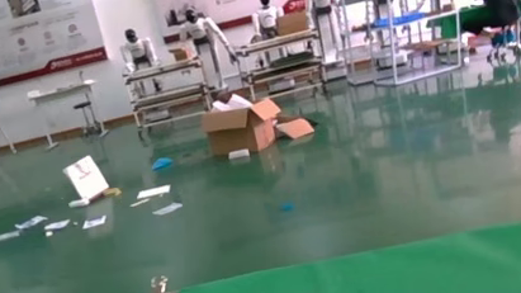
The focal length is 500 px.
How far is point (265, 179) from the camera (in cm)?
390.5
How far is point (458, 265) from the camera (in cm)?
65.4
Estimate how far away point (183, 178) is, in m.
4.43
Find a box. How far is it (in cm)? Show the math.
Pixel: (237, 130)
Edge pixels: (208, 137), (272, 122)
Span in pixels = √((272 - 208)² + (137 - 122)²) = 66 px
Actual span ≈ 60.7 cm
Distance = focal length · actual span / span in pixels = 500 · 60.7 / 66 = 459.8 cm
